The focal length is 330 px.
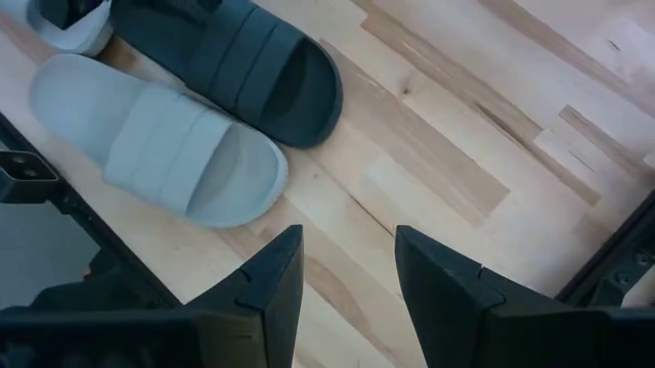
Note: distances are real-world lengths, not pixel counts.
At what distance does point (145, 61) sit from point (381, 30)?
23.2cm

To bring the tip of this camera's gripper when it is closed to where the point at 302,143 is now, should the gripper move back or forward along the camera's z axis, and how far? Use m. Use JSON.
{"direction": "forward", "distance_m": 0.184}

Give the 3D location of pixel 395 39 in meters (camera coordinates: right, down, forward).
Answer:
(0.063, -0.130, 0.303)

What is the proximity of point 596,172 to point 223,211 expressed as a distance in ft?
1.028

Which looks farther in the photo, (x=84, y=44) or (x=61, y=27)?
(x=84, y=44)

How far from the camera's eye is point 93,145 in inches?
11.55

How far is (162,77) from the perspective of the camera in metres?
0.327

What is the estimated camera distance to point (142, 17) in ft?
0.990

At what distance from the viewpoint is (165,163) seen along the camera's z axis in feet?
0.861

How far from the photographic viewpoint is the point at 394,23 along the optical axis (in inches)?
11.95

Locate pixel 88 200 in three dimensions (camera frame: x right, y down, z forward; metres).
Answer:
(-0.233, 0.018, 0.326)

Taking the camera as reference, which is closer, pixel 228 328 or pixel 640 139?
pixel 228 328

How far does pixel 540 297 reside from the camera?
65 millimetres

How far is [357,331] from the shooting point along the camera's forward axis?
0.292m

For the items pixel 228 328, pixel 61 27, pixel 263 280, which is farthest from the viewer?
pixel 61 27

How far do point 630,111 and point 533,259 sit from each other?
0.147 m

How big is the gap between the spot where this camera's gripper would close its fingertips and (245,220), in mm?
188

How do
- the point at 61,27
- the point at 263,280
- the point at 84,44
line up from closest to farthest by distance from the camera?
the point at 263,280, the point at 61,27, the point at 84,44

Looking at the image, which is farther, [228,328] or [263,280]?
[263,280]

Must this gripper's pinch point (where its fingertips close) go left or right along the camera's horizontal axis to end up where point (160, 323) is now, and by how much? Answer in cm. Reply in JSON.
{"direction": "left", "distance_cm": 2.8}

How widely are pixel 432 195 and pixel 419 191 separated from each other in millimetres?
12

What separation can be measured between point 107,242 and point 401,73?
320 millimetres

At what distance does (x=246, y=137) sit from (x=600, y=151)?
297 millimetres

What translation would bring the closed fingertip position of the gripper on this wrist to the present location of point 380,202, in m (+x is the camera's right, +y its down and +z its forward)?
(0.037, -0.001, 0.186)

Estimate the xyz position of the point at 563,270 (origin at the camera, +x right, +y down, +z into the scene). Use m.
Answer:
(0.197, 0.073, 0.275)

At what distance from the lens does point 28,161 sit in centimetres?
31.1

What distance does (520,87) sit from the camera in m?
0.287
